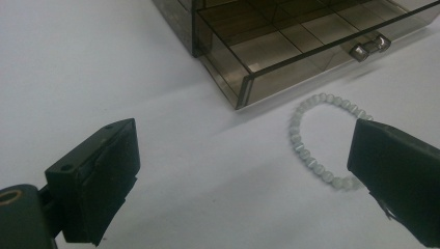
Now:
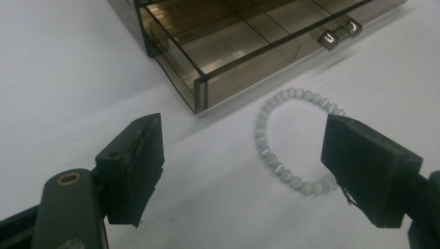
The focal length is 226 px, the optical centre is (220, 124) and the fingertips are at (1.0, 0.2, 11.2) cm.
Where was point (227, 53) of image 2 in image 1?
[264, 58]
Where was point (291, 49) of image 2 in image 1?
[324, 58]
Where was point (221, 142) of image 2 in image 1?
[258, 136]
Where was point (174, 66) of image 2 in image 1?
[216, 66]
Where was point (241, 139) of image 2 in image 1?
[276, 135]
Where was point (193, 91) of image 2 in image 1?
[238, 88]
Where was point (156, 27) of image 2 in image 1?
[204, 30]
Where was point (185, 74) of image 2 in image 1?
[226, 73]
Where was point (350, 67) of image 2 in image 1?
[377, 79]
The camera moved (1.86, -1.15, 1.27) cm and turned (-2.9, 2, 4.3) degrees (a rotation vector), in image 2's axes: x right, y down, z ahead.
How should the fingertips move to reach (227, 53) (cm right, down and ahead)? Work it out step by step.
Same point in image 1: (264, 58)
Lens distortion: small
With the camera's turn undone = (264, 58) rotated by (2.9, -2, -4.3) degrees = (251, 43)
Shift in x = 251 - 227 = 24 px
Pixels from centre = 251 - 220 = 31 px
Depth = (focal length * move right - pixels from centre * move ahead) / shift = (226 * 1.86 - 31 * 1.27) / 24 = (420.36 - 39.37) / 24 = 380.99 / 24 = 15.9 cm
Right of the camera = (x - centre x) * depth / focal length = (227 - 220) * 15.9 / 226 = 0.5 cm
Down from the camera = (y - centre y) * depth / focal length = (53 - 124) * 15.9 / 226 = -5.0 cm
From the fingertips = (right, down, depth) - fingertips = (0.5, -5.0, 15.9) - (1.0, 0.2, 11.2) = (-0.5, -5.2, 4.7) cm
If I closed now, would that point be between the fingertips? no
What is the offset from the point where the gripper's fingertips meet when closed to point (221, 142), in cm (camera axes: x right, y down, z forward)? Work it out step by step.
Same point in image 1: (258, 136)
Lens distortion: small
With the camera's turn undone = (258, 136) rotated by (2.9, -2, -4.3) degrees = (250, 122)
Shift in x = 250 - 221 = 29 px
Pixels from centre = 250 - 220 = 30 px
Depth = (focal length * move right - pixels from centre * move ahead) / shift = (226 * 1.86 - 30 * 1.27) / 29 = (420.36 - 38.1) / 29 = 382.26 / 29 = 13.2 cm
Right of the camera = (x - centre x) * depth / focal length = (221 - 220) * 13.2 / 226 = 0.1 cm
Down from the camera = (y - centre y) * depth / focal length = (142 - 124) * 13.2 / 226 = 1.1 cm
From the fingertips = (right, down, depth) - fingertips = (0.1, 1.1, 13.2) - (1.0, 0.2, 11.2) = (-0.9, 0.9, 2.0) cm
If I closed now, would that point be between the fingertips? no
